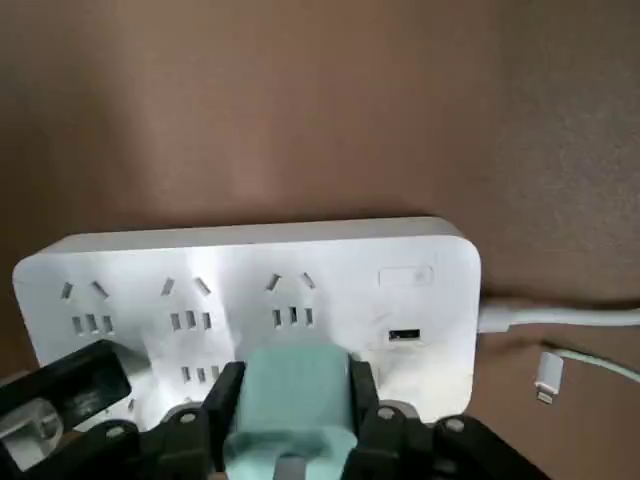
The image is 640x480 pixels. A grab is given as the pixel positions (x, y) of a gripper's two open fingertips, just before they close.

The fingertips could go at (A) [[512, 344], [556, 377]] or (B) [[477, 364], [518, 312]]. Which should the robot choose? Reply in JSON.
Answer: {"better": "A", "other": "misses"}

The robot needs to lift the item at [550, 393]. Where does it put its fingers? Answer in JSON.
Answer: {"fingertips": [[513, 385], [558, 336]]}

